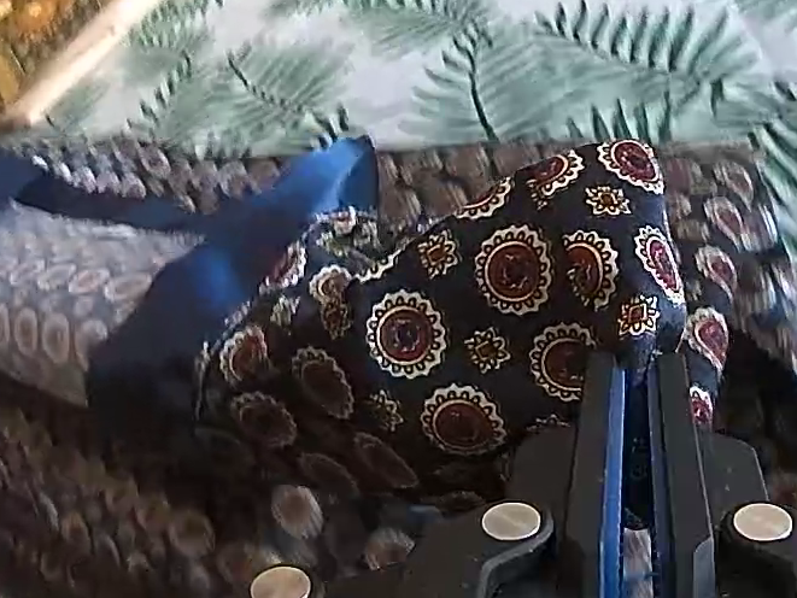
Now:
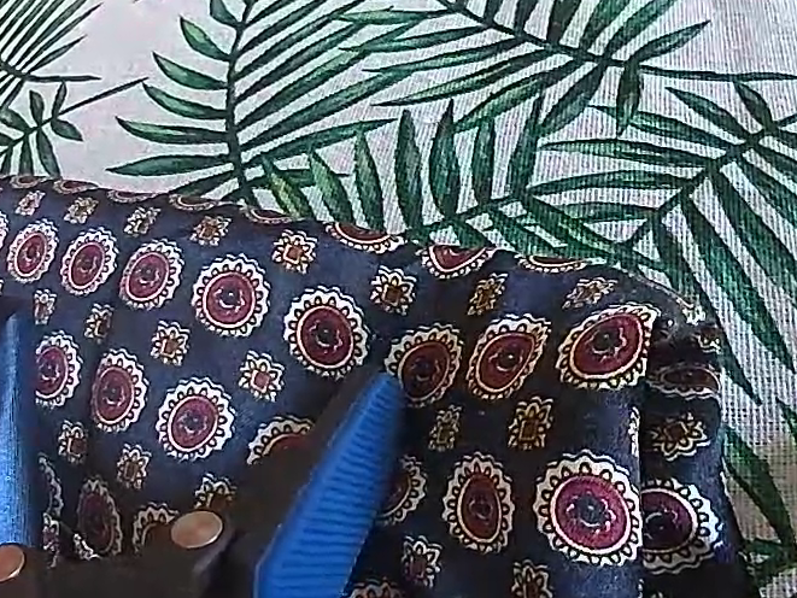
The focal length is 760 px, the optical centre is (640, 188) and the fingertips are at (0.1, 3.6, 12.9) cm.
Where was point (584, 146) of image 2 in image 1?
[696, 119]
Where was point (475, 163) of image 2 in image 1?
[639, 131]
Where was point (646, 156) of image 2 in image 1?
[730, 122]
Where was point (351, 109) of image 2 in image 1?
[561, 110]
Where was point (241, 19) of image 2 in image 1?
[470, 66]
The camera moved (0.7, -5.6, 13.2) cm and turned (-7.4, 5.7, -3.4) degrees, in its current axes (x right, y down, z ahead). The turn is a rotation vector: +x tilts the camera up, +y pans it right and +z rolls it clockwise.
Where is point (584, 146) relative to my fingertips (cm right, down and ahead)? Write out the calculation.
In image 1: (696, 119)
Lens distortion: small
Without the rotation = (696, 119) rotated by (7.4, -5.7, 3.4) degrees = (628, 20)
Parallax in y = 20 - 146 = -126 px
Pixels from centre = 20 - 188 = -168 px
Depth = (focal length × move down - pixels from centre × move ahead) / parallax = (760 × (-5.6) - (-168) × 13.2) / (-126) = (-4256 - (-2217.6)) / (-126) = -2038.4 / (-126) = 16.2 cm
Right of the camera = (x - centre x) × depth / focal length = (584 - 640) × 16.2 / 760 = -1.2 cm
Down from the camera = (y - centre y) × depth / focal length = (146 - 188) × 16.2 / 760 = -0.9 cm
From the fingertips = (right, down, depth) - fingertips = (-1.2, -0.9, 16.2) - (0.1, 3.6, 12.9) = (-1.3, -4.5, 3.3) cm
Between the fingers? no
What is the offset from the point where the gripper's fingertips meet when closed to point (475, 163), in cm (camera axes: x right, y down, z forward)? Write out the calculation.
In image 1: (639, 131)
Lens distortion: small
Without the rotation = (639, 131) rotated by (7.4, -5.7, 3.4) degrees = (569, 28)
Parallax in y = 28 - 163 = -135 px
Pixels from centre = 28 - 188 = -160 px
Depth = (focal length × move down - pixels from centre × move ahead) / parallax = (760 × (-5.6) - (-160) × 13.2) / (-135) = (-4256 - (-2112)) / (-135) = -2144 / (-135) = 15.9 cm
Right of the camera = (x - centre x) × depth / focal length = (475 - 640) × 15.9 / 760 = -3.5 cm
Down from the camera = (y - centre y) × depth / focal length = (163 - 188) × 15.9 / 760 = -0.5 cm
From the fingertips = (right, down, depth) - fingertips = (-3.5, -0.5, 15.9) - (0.1, 3.6, 12.9) = (-3.6, -4.1, 3.0) cm
Between the fingers? no
